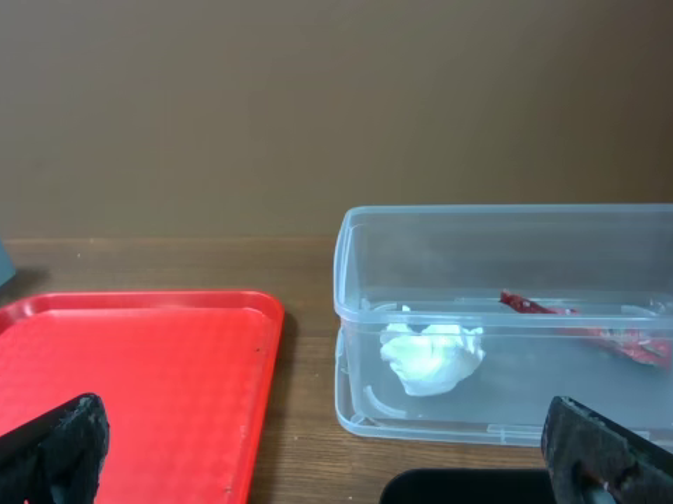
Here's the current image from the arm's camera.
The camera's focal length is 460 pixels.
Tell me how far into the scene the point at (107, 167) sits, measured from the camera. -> 61.2cm
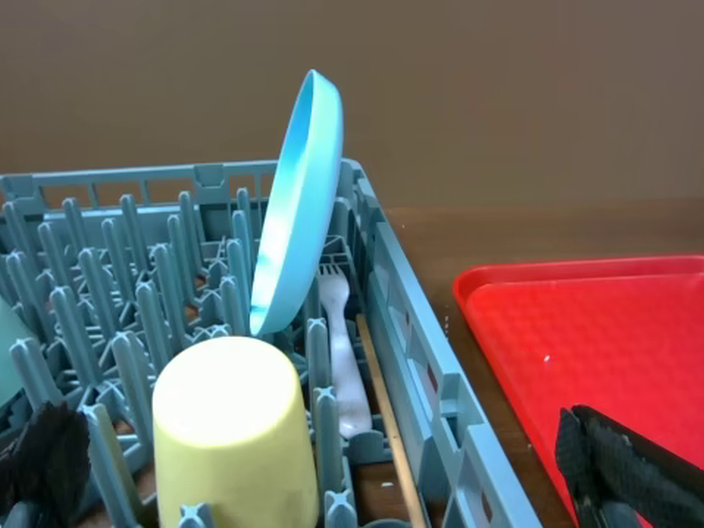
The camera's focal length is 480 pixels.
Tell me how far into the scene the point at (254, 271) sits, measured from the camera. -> 40.4cm
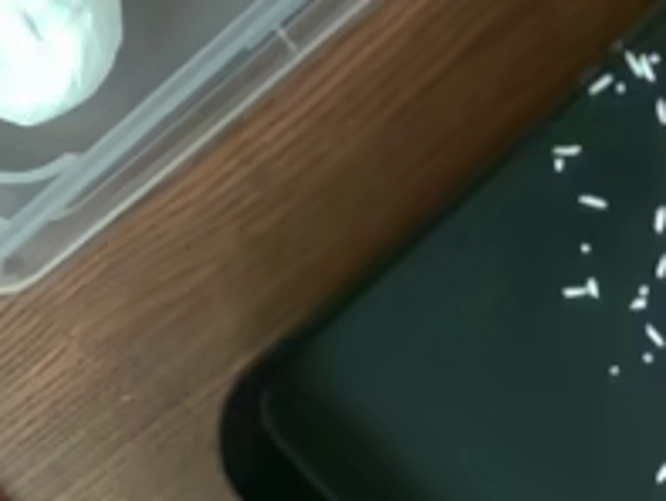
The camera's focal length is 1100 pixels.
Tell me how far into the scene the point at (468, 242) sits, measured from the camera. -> 32.0cm
